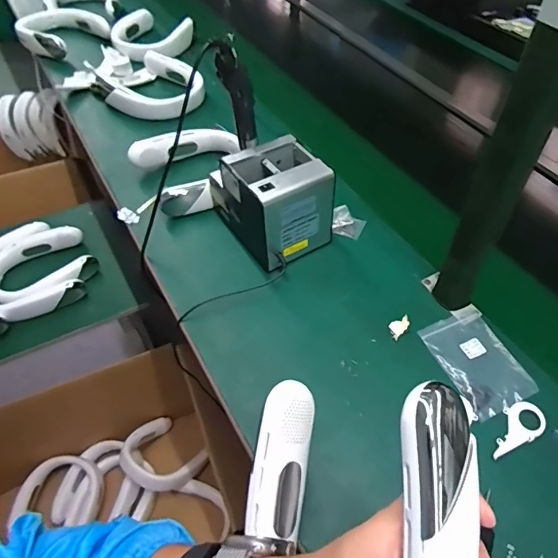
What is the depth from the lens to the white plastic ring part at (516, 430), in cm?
54.8
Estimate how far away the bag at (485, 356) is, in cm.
60.9
